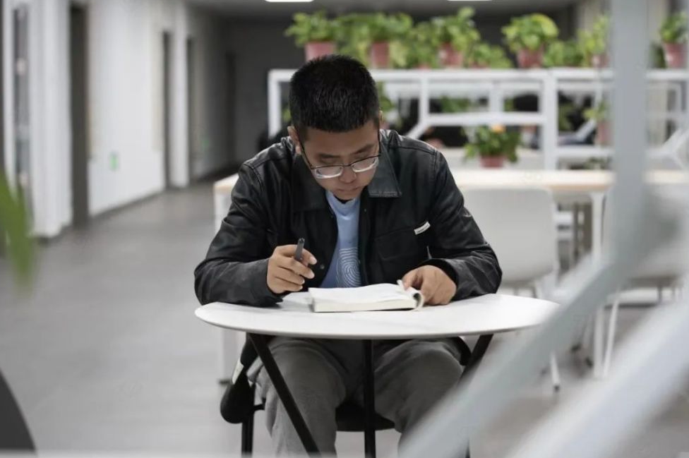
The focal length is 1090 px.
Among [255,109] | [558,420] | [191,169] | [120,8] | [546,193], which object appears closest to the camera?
[558,420]

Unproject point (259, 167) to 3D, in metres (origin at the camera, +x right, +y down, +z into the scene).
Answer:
(-0.17, -0.12, 2.18)

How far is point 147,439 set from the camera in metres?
3.33

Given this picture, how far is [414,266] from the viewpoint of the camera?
7.20 ft

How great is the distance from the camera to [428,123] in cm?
539

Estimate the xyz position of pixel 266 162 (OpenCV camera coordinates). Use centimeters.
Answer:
(-16, -13, 218)

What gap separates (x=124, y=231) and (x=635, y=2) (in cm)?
908

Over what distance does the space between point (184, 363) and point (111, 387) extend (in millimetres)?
432

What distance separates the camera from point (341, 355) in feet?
7.02

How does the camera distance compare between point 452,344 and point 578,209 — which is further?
point 578,209

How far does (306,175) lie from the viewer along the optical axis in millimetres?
2152

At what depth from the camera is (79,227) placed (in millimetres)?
9639

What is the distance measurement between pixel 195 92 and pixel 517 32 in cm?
1143

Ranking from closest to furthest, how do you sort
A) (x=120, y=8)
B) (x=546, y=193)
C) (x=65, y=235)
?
(x=546, y=193), (x=65, y=235), (x=120, y=8)

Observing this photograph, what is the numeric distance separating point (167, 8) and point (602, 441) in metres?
14.8

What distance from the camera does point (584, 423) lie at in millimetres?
494

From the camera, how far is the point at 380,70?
5.54 meters

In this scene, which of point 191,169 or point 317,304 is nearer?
point 317,304

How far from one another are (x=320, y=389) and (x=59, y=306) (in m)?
3.86

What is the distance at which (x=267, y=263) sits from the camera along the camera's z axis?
198 centimetres

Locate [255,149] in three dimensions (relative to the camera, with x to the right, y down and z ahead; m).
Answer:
(-1.64, -1.47, 20.19)

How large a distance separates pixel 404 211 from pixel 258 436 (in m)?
1.44

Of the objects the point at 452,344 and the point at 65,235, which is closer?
the point at 452,344
